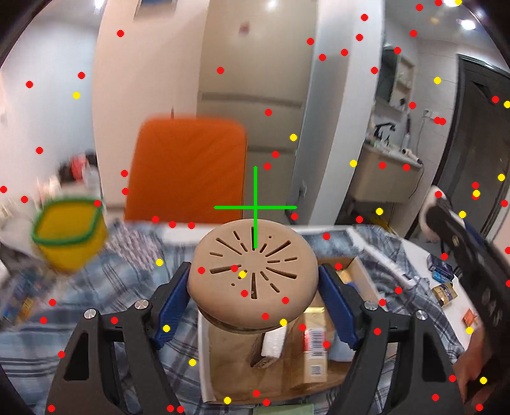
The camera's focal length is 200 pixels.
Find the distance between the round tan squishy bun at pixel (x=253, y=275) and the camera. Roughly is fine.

The round tan squishy bun at pixel (x=253, y=275) sits about 92 mm away.

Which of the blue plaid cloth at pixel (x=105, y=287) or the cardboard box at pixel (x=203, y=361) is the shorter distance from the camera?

The cardboard box, I think.

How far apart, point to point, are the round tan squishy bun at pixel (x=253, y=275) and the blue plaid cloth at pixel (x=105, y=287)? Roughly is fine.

That's roughly 229 mm.

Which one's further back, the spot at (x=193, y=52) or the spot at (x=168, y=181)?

The spot at (x=193, y=52) is further away.

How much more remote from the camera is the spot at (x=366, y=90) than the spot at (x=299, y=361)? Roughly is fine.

Roughly 711 mm farther from the camera.

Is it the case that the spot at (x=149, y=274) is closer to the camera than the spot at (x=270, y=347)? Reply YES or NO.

NO

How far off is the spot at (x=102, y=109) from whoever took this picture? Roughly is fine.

It's about 993 mm away.

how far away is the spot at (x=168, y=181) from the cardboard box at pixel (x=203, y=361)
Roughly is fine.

About 480 mm.

